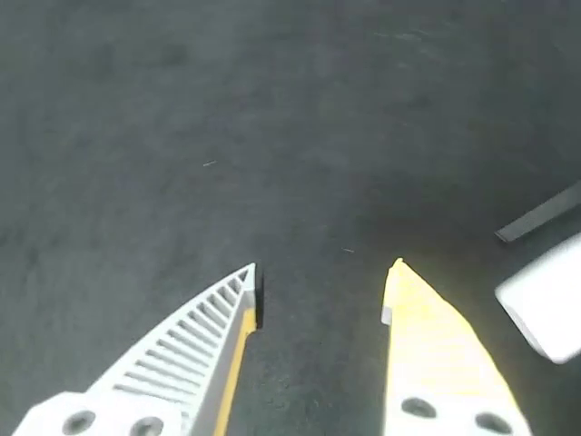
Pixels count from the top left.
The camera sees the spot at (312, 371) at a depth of 0.193 metres.
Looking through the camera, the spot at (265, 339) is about 0.195 metres away.
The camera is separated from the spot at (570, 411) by 0.187 metres.
